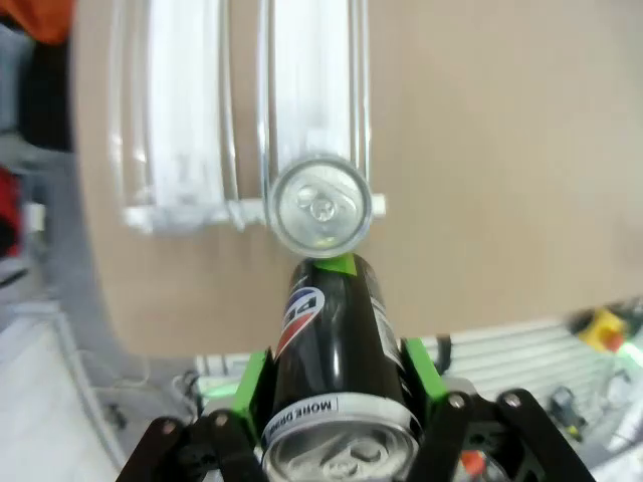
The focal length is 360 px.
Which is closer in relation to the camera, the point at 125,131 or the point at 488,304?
the point at 125,131

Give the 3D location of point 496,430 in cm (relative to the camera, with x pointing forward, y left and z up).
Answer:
(9.6, -5.5, -5.8)

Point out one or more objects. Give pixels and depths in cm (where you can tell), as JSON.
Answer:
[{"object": "black can", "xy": [335, 346]}, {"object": "white dispenser", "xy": [190, 109], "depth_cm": 29.6}]

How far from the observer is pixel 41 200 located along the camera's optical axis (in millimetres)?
1160

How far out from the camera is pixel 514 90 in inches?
12.37

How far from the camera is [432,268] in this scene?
1.211ft

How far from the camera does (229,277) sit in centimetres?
35.7

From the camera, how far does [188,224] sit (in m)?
0.330

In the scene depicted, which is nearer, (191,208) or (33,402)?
(191,208)

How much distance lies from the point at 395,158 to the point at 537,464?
0.293 metres

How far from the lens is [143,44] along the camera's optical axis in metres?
0.274

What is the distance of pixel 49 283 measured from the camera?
125.5cm

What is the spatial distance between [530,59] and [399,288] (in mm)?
286

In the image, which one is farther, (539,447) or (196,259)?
(196,259)

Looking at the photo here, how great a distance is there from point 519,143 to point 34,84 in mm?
1068

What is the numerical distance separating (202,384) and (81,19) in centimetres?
54.9

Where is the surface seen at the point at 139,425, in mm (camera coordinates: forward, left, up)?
(1464, 884, -861)

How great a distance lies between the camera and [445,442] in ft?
0.285
